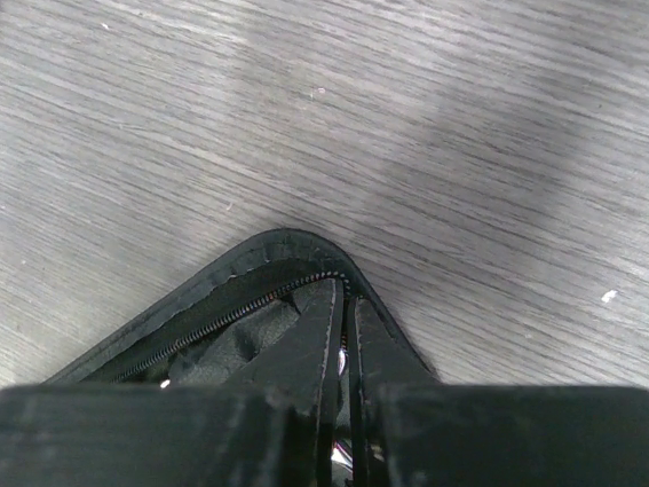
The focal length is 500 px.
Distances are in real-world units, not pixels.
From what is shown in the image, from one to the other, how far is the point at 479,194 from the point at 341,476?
0.077 meters

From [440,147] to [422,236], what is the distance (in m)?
0.026

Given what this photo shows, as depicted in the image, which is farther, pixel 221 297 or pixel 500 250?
pixel 221 297

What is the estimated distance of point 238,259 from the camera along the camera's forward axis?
16.5cm

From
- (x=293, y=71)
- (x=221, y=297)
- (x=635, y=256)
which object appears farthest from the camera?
(x=221, y=297)

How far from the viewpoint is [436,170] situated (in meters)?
0.130

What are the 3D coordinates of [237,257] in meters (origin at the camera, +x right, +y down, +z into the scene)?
(-0.028, 0.005, 0.165)

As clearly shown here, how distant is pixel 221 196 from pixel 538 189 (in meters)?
0.095

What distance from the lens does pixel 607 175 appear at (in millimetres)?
113

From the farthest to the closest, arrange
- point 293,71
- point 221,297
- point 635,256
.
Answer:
1. point 221,297
2. point 293,71
3. point 635,256

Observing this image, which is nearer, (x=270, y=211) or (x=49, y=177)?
(x=270, y=211)

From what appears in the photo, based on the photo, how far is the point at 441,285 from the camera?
0.462ft

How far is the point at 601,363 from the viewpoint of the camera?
129mm

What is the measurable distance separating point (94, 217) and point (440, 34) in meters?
0.139

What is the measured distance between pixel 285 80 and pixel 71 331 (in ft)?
0.498

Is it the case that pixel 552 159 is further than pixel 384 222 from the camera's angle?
No

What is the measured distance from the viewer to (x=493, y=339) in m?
0.140

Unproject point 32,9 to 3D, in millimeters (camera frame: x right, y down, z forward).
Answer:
(-94, -75, 166)

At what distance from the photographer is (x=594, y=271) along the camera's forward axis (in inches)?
4.80

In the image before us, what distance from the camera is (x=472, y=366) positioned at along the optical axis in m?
0.146

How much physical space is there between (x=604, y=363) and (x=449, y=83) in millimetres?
86

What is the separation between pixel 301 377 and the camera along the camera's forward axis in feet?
0.277

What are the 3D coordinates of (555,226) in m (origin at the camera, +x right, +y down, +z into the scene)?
(0.059, -0.004, 0.122)
